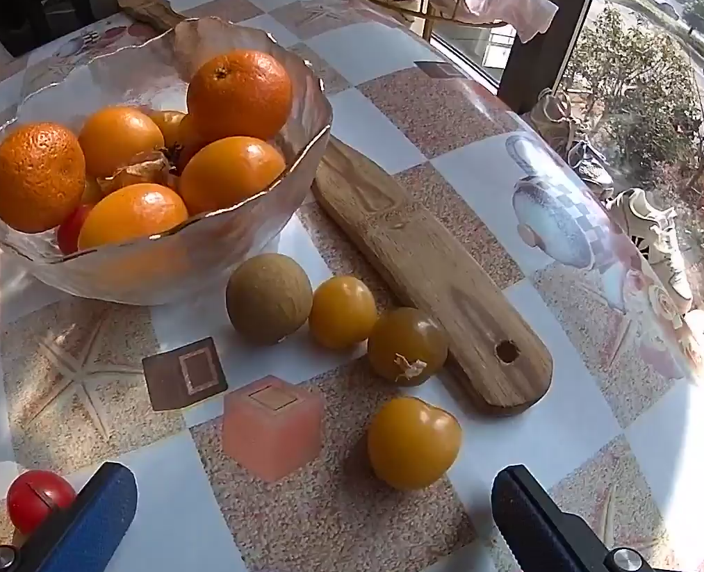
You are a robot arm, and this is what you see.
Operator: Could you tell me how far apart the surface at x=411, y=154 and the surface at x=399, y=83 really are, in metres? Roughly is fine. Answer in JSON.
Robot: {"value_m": 0.06}
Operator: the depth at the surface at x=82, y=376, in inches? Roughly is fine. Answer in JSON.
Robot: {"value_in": 5}
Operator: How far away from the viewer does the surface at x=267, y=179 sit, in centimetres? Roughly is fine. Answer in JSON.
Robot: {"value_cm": 13}
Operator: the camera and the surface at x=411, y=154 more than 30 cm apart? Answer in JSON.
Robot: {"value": false}
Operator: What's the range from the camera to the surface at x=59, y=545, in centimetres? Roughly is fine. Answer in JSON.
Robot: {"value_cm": 6}
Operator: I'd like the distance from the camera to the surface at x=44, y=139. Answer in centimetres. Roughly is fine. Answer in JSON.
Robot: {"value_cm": 10}
